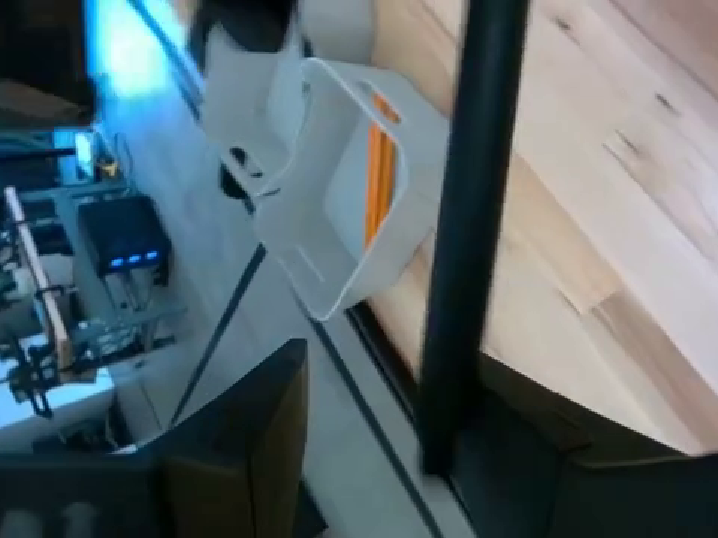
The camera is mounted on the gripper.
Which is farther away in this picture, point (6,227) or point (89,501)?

Point (6,227) is more distant.

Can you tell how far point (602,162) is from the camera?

0.31 m from the camera.

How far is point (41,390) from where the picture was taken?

That's 3.22 m.

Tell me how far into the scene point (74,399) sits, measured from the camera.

Its depth is about 4.55 m.

